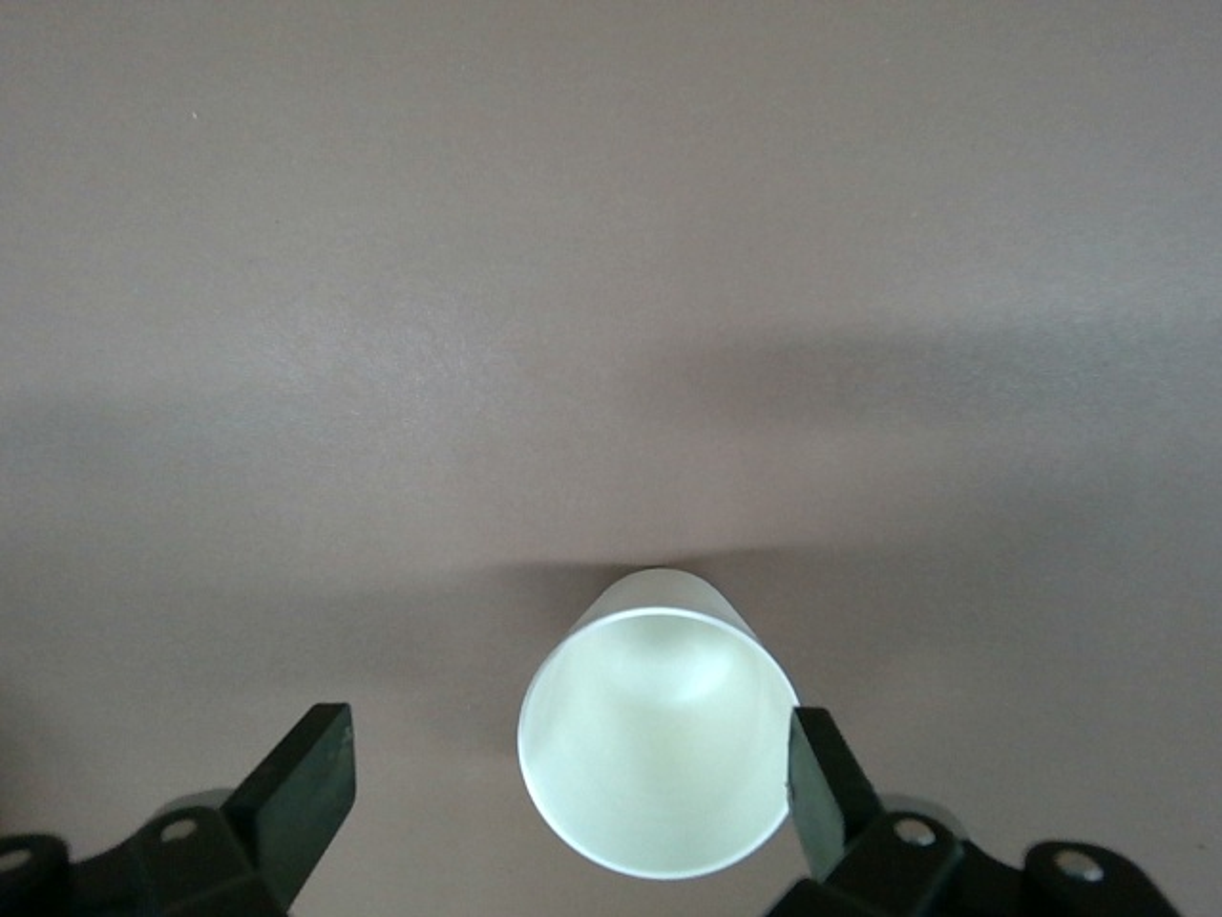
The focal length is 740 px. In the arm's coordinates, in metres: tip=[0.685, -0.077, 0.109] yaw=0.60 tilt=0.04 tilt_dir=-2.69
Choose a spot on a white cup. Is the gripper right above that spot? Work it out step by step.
White cup: pixel (655, 715)
Spot straight below the gripper: (601, 615)
Error right in the picture: about 0.019 m
Error up in the picture: about -0.040 m
Picture right, in the arm's axes = (cos(yaw), sin(yaw)) = (cos(0.60), sin(0.60)) = (0.825, 0.565)
Picture up, in the arm's axes = (-sin(yaw), cos(yaw)) = (-0.565, 0.825)
Move = error right * picture right + error up * picture up = 0.019 * (0.825, 0.565) + (-0.040) * (-0.565, 0.825) = (0.038, -0.022) m
New position = tip + move = (0.685, -0.077) + (0.038, -0.022) = (0.723, -0.099) m
Length of the move = sqrt(0.038^2 + (-0.022)^2) = 0.044 m
Lined up (within 0.02 m)? 0.044 >= 0.02, so no
